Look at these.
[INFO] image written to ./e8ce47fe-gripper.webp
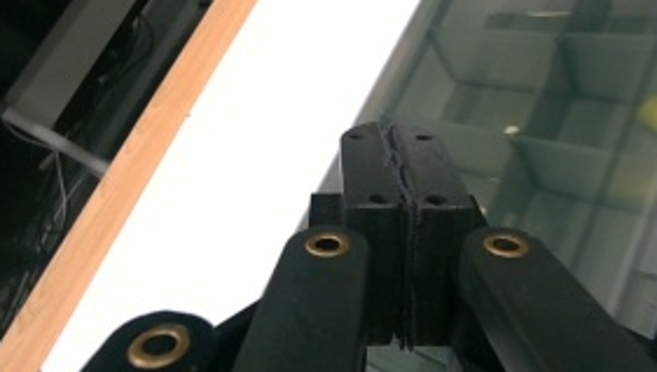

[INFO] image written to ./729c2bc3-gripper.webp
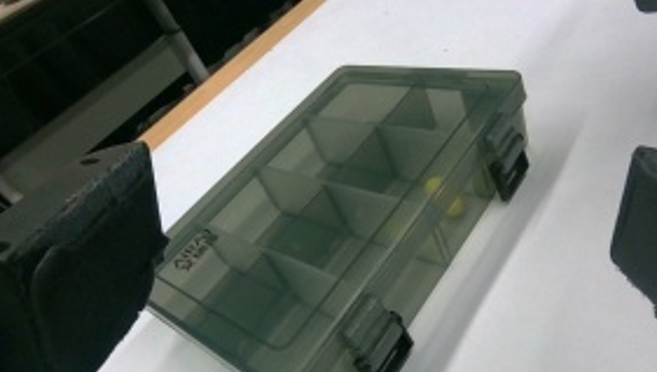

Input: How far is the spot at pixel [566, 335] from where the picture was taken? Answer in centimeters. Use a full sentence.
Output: The spot at pixel [566, 335] is at a depth of 19.8 cm.
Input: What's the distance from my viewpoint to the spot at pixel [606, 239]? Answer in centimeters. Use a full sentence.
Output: The camera is separated from the spot at pixel [606, 239] by 22.2 cm.
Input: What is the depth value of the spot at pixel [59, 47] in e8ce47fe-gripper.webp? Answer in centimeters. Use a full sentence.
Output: The distance from the camera to the spot at pixel [59, 47] in e8ce47fe-gripper.webp comes out to 150.3 cm.
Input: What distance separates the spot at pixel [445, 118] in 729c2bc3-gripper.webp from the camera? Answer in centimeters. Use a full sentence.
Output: The image puts the spot at pixel [445, 118] in 729c2bc3-gripper.webp at a depth of 28.4 cm.
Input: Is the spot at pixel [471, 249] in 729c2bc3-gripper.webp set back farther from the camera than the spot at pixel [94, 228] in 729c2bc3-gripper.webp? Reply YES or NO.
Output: YES
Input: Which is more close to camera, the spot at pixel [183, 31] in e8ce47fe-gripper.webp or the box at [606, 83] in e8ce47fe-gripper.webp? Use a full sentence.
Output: Between the spot at pixel [183, 31] in e8ce47fe-gripper.webp and the box at [606, 83] in e8ce47fe-gripper.webp, the one more in the foreground is the box at [606, 83] in e8ce47fe-gripper.webp.
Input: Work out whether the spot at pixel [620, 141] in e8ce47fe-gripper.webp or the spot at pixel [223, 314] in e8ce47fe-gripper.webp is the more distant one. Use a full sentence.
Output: Between the spot at pixel [620, 141] in e8ce47fe-gripper.webp and the spot at pixel [223, 314] in e8ce47fe-gripper.webp, the more distant from the lens is the spot at pixel [223, 314] in e8ce47fe-gripper.webp.
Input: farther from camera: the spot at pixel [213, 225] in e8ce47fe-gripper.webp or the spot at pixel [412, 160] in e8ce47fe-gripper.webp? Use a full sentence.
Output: Depth comparison of the spot at pixel [213, 225] in e8ce47fe-gripper.webp and the spot at pixel [412, 160] in e8ce47fe-gripper.webp: the farther is the spot at pixel [213, 225] in e8ce47fe-gripper.webp.
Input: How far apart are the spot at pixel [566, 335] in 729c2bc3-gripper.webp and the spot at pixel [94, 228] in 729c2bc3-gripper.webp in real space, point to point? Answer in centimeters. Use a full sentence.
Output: The distance separating the spot at pixel [566, 335] in 729c2bc3-gripper.webp and the spot at pixel [94, 228] in 729c2bc3-gripper.webp is roughly 18.6 cm.
